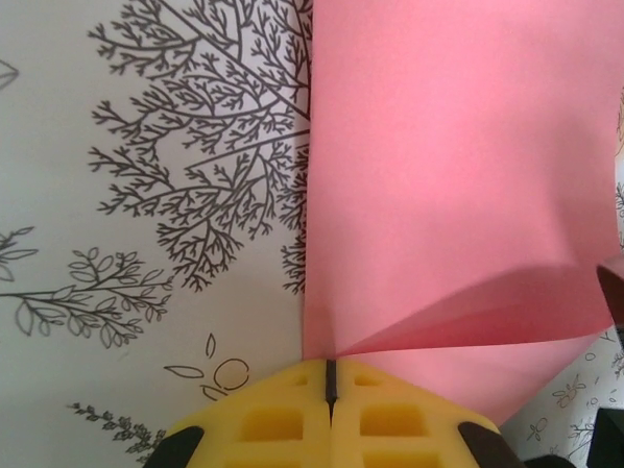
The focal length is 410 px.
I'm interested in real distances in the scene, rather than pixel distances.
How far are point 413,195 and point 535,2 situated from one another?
0.053 metres

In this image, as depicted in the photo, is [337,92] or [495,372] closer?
[337,92]

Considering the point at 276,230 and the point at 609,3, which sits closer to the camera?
the point at 276,230

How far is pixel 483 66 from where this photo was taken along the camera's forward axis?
3.52 inches

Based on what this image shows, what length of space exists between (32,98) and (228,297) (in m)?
0.045

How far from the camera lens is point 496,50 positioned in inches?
3.54

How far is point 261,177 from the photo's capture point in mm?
77

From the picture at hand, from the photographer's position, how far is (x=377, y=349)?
0.094 m

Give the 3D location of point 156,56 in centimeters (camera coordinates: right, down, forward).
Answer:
(-2.5, -2.8, 6.5)

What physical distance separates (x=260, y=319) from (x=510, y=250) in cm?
6.8

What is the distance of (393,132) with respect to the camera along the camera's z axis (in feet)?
0.278

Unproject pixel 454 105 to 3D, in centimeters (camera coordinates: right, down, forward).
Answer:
(3.2, -2.9, 8.9)

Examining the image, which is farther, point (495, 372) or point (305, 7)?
point (495, 372)

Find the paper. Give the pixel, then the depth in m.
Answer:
[455,156], 0.093 m

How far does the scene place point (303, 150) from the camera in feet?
0.260

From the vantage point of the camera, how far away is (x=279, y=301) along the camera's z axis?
0.279 feet

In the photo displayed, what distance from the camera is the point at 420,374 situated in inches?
3.93

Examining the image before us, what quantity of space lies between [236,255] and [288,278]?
0.012 m
